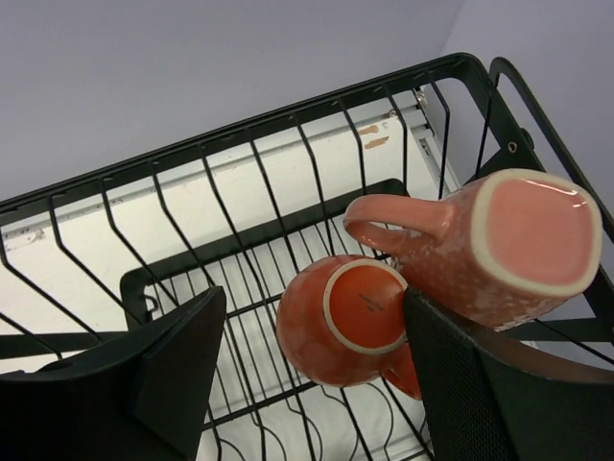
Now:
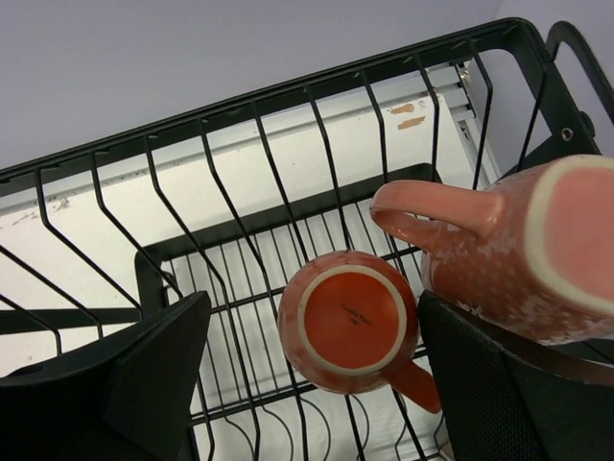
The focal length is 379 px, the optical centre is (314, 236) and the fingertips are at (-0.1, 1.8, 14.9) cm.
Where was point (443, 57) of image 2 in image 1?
[406, 85]
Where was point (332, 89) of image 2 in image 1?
[314, 116]
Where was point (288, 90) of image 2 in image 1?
[276, 118]
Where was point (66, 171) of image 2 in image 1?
[72, 197]
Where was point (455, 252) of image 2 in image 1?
[418, 254]
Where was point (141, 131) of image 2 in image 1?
[143, 158]
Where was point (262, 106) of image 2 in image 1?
[253, 131]
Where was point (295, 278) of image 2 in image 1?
[300, 279]
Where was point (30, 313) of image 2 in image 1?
[36, 337]
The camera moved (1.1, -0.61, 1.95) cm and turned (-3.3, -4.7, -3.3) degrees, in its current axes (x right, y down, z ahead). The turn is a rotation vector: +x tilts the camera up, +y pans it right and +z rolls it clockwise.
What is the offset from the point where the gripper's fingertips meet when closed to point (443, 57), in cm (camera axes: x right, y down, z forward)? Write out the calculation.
Match in image 1: (406, 85)
Lens distortion: small, but the parallax is too slight for a reliable depth
Depth by eye ≈ 16.3 cm
Right of the camera = (x - centre x) × depth / focal length = (443 - 314) × 16.3 / 379 = 5.5 cm
Down from the camera = (y - centre y) × depth / focal length = (57 - 236) × 16.3 / 379 = -7.7 cm
Offset = (right, down, depth) - fingertips = (5.5, -7.7, 16.3) - (-0.1, 1.8, 14.9) = (5.6, -9.5, 1.4) cm
If I closed now, would that point be between the fingertips? no
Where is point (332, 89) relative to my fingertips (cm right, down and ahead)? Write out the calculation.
Match in image 1: (314, 116)
Lens distortion: small
Corrected for the turn = (314, 116) rotated by (3.3, 4.7, 3.3) degrees = (353, 92)
Disparity in x = 353 - 332 = 21 px
Pixels from centre = 353 - 314 = 39 px
Depth = (focal length × move right - pixels from centre × move ahead) / disparity = (379 × 1.1 - 39 × 1.95) / 21 = (416.9 - 76.05) / 21 = 340.85 / 21 = 16.2 cm
Right of the camera = (x - centre x) × depth / focal length = (332 - 314) × 16.2 / 379 = 0.8 cm
Down from the camera = (y - centre y) × depth / focal length = (89 - 236) × 16.2 / 379 = -6.3 cm
Offset = (right, down, depth) - fingertips = (0.8, -6.3, 16.2) - (-0.1, 1.8, 14.9) = (0.9, -8.1, 1.3) cm
If I closed now, would that point be between the fingertips? no
